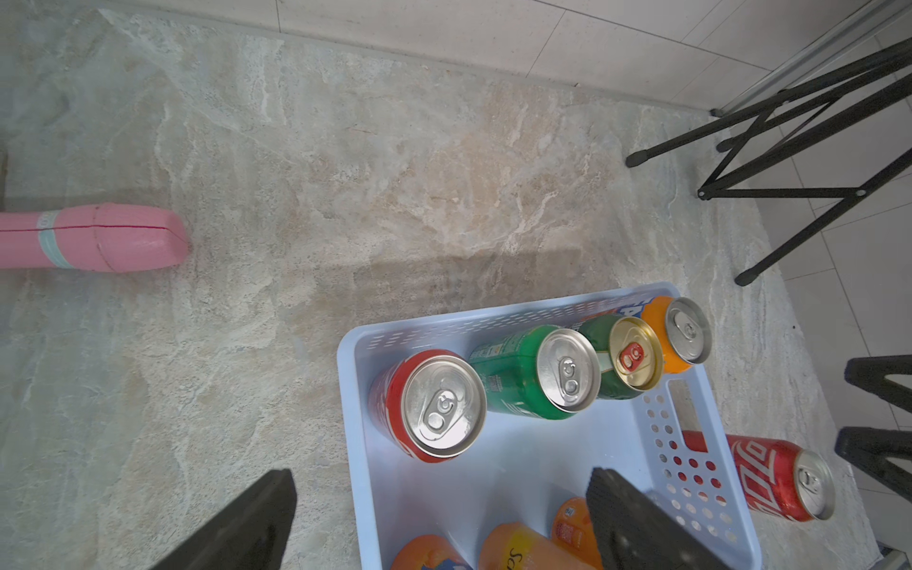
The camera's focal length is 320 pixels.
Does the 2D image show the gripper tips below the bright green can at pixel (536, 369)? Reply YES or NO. YES
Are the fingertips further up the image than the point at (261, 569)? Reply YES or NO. YES
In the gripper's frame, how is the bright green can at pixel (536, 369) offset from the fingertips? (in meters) Right by 0.062 m / down by 0.045 m / forward by 0.105 m
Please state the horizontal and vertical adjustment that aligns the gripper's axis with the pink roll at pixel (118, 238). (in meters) Left by 0.213 m / up by 0.027 m
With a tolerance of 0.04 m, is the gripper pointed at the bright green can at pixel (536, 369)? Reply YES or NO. NO
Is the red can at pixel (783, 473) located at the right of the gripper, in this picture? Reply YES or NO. YES
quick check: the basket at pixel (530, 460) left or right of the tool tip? Right
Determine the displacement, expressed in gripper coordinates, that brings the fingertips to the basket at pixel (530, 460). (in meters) Right by 0.085 m / down by 0.183 m / forward by 0.148 m
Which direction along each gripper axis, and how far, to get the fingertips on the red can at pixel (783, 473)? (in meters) Right by 0.295 m / down by 0.161 m / forward by 0.118 m
